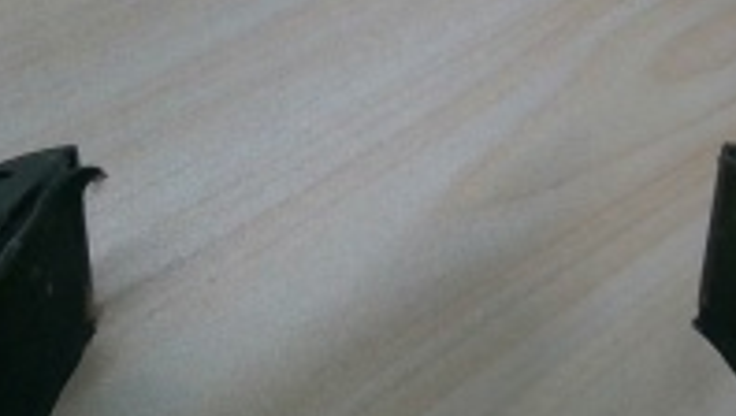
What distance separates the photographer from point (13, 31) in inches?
4.89

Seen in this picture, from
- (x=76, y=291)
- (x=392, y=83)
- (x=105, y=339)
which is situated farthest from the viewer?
(x=392, y=83)

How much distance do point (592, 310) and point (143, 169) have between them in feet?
0.237

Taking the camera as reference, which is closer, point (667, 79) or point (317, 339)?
point (317, 339)

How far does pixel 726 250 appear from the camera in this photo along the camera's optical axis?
91 mm

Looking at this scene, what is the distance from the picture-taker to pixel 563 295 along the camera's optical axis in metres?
0.128

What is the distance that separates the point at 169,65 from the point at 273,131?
0.067 feet

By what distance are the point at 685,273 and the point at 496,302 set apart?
3.4 centimetres

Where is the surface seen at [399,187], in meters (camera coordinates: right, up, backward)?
(0.005, 0.003, -0.129)

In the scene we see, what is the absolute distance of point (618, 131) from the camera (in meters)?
0.142

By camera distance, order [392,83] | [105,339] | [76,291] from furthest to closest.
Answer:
[392,83]
[105,339]
[76,291]

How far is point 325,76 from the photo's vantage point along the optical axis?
0.438 feet

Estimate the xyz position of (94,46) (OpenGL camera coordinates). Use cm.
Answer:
(-4.4, 2.6, -12.6)

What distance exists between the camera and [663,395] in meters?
0.125

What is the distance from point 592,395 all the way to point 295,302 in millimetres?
46

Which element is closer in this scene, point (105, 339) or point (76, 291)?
point (76, 291)

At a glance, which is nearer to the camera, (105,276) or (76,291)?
(76,291)

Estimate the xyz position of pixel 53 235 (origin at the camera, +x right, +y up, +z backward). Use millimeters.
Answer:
(-32, -3, -82)

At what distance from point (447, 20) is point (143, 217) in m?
0.064

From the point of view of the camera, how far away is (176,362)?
112 millimetres

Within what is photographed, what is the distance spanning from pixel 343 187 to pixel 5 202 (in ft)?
0.196

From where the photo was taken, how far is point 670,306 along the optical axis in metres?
0.131

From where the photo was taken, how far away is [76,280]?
89mm
